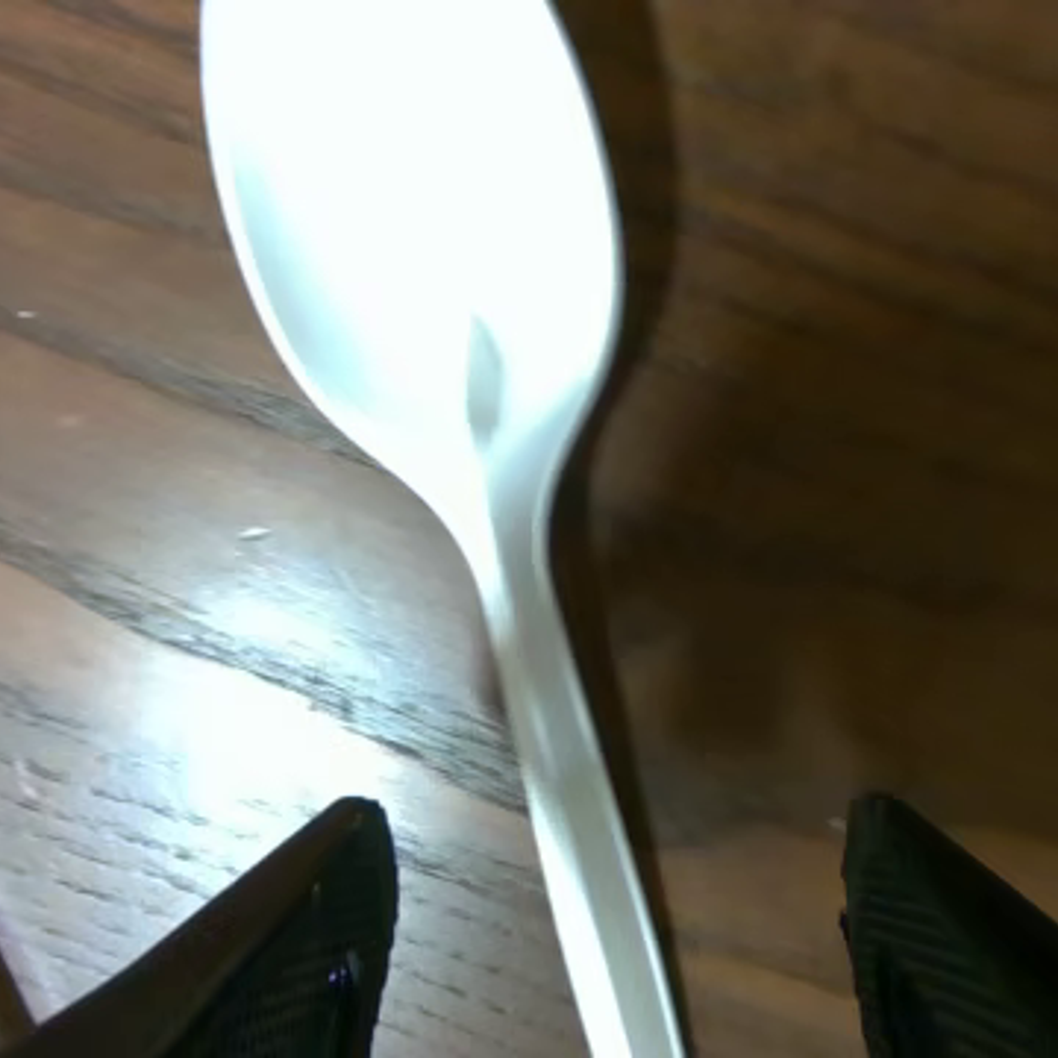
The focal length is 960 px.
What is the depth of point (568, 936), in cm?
12.1
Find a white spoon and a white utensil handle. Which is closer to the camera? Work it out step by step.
White spoon: pixel (398, 113), depth ≈ 9.6 cm
White utensil handle: pixel (595, 891), depth ≈ 11.9 cm
Compare the depths: 9.6 < 11.9
Closer to the camera: white spoon
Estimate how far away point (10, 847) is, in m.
0.127
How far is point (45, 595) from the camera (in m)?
0.118
